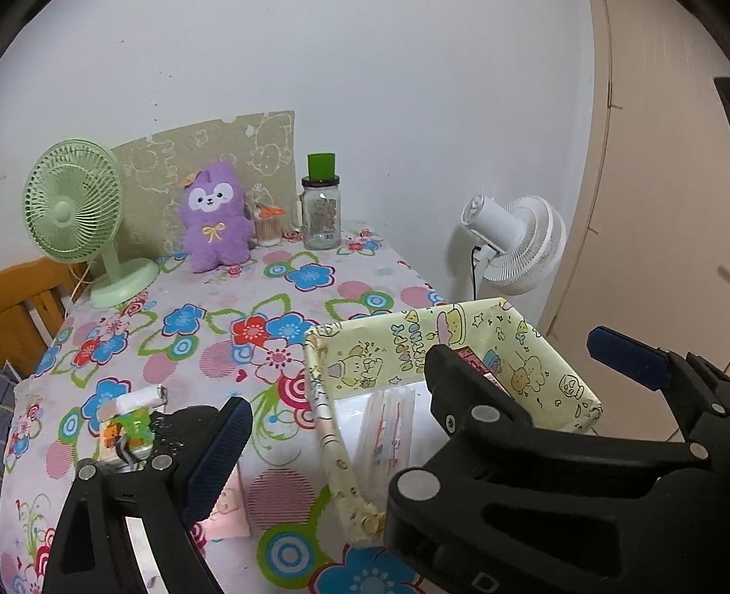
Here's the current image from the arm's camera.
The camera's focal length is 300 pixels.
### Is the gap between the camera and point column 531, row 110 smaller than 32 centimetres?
No

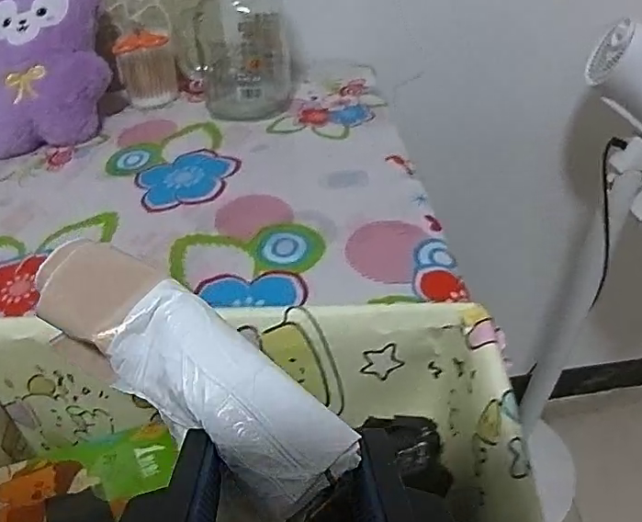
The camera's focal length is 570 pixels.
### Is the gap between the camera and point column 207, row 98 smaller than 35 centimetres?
No

